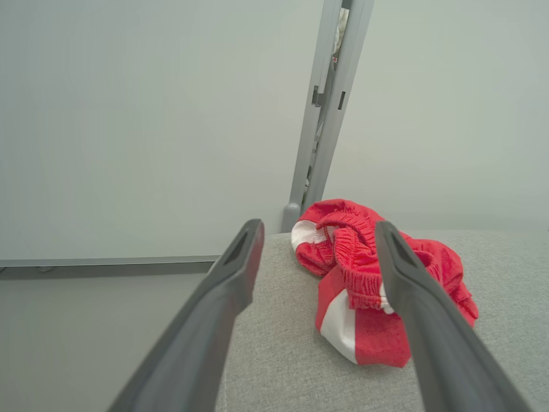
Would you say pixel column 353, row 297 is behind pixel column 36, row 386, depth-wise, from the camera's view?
nope
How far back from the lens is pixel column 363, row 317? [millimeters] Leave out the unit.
203
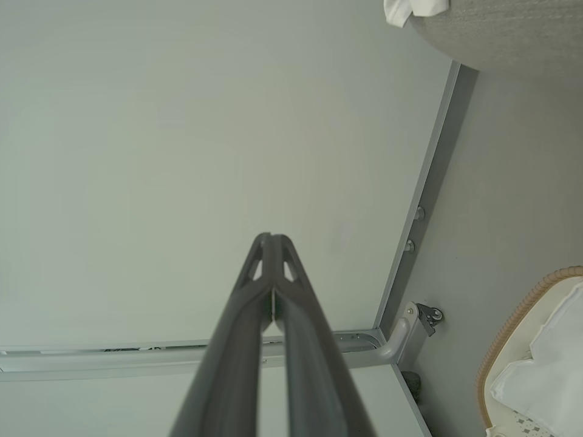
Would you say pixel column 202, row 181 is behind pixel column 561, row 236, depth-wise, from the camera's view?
yep
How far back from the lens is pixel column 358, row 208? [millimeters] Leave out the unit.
729
